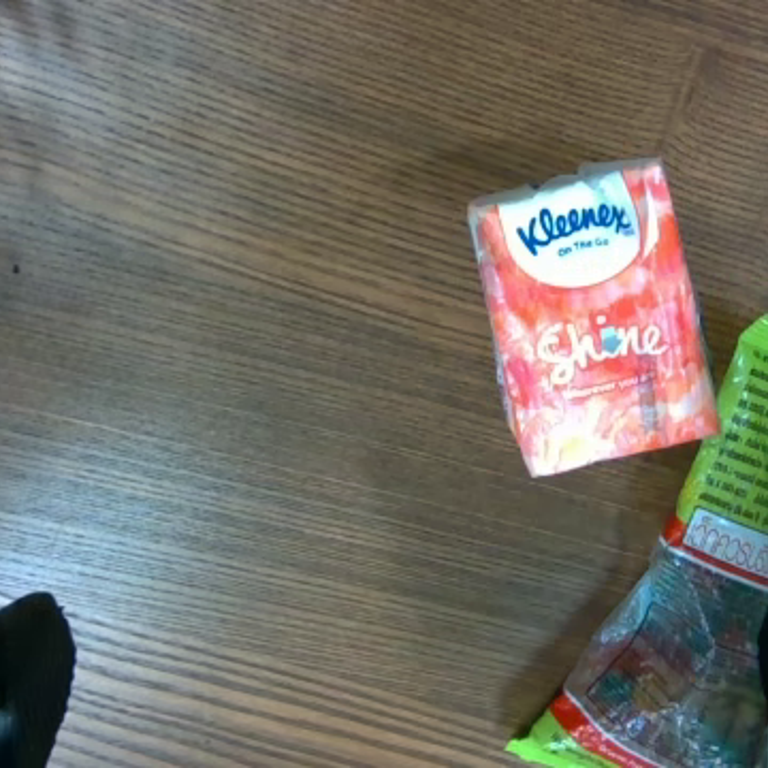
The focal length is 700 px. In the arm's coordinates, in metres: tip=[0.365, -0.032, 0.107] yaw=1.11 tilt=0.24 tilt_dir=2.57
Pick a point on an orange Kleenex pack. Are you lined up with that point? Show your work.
Orange Kleenex pack: at (604, 382)
Where the gripper would land: (406, 409)
Error right in the picture ≈ 0.050 m
Error up in the picture ≈ 0.016 m
Picture right, in the arm's axes = (cos(yaw), sin(yaw)) = (cos(1.11), sin(1.11)) = (0.445, 0.896)
Picture up, in the arm's axes = (-sin(yaw), cos(yaw)) = (-0.896, 0.445)
Move = error right × picture right + error up × picture up = 0.050 × (0.445, 0.896) + 0.016 × (-0.896, 0.445) = (0.008, 0.052) m
Goal = tip + move = (0.365, -0.032) + (0.008, 0.052) = (0.373, 0.020) m
Length of the move = √(0.008² + 0.052²) = 0.053 m
Lined up (within 0.02 m)? 0.053 ≥ 0.02, so no
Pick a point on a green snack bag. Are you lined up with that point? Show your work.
Green snack bag: at (658, 705)
Where the gripper would land: (406, 409)
Error right in the picture ≈ 0.079 m
Error up in the picture ≈ -0.089 m
Picture right, in the arm's axes = (cos(yaw), sin(yaw)) = (cos(1.11), sin(1.11)) = (0.445, 0.896)
Picture up, in the arm's axes = (-sin(yaw), cos(yaw)) = (-0.896, 0.445)
Move = error right × picture right + error up × picture up = 0.079 × (0.445, 0.896) + (-0.089) × (-0.896, 0.445) = (0.115, 0.031) m
Goal = tip + move = (0.365, -0.032) + (0.115, 0.031) = (0.480, -0.001) m
Length of the move = √(0.115² + 0.031²) = 0.119 m
Lined up (within 0.02 m)? 0.119 ≥ 0.02, so no
